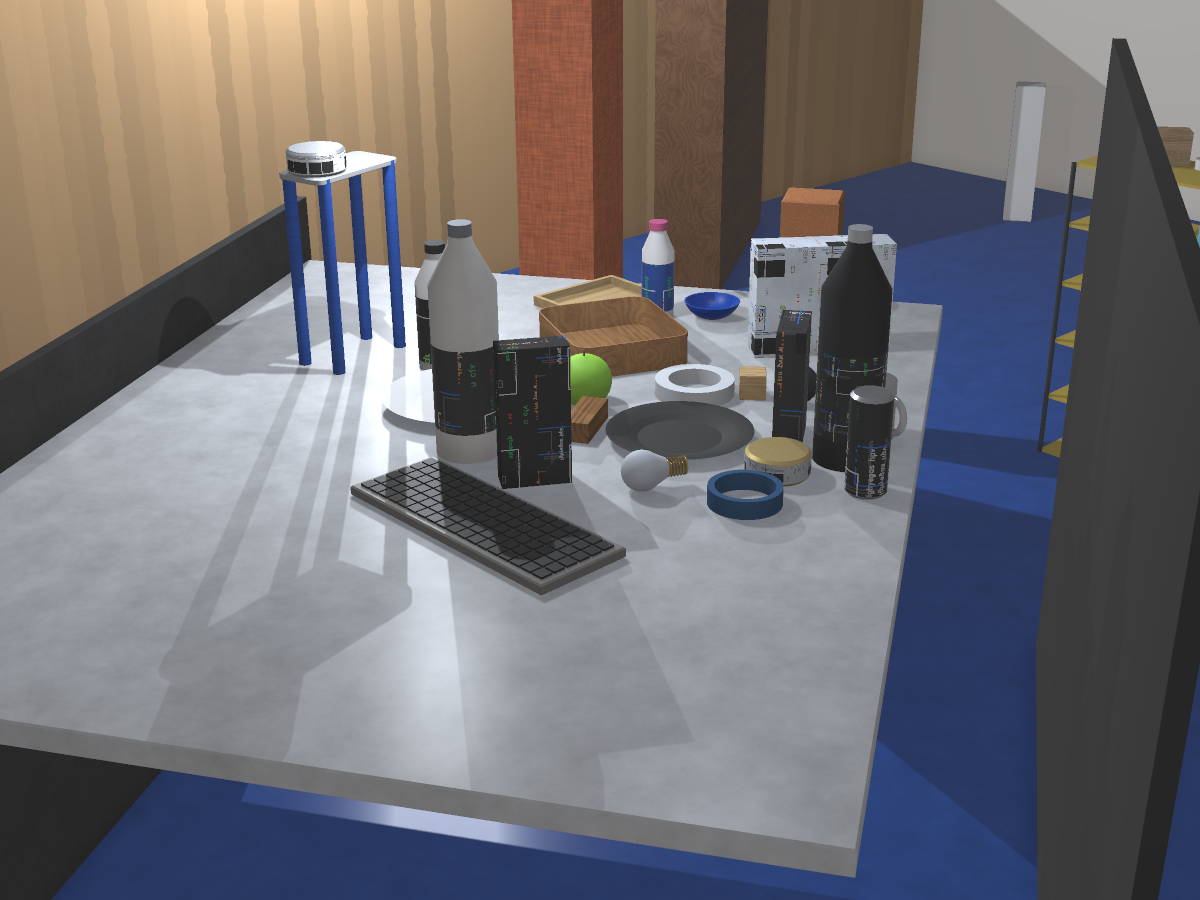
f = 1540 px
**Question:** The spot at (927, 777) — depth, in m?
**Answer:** 2.45 m

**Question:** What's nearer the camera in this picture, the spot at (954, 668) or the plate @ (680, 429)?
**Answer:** the plate @ (680, 429)

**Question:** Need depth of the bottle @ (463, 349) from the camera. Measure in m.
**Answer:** 1.94 m

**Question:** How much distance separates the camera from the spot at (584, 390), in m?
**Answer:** 2.14 m

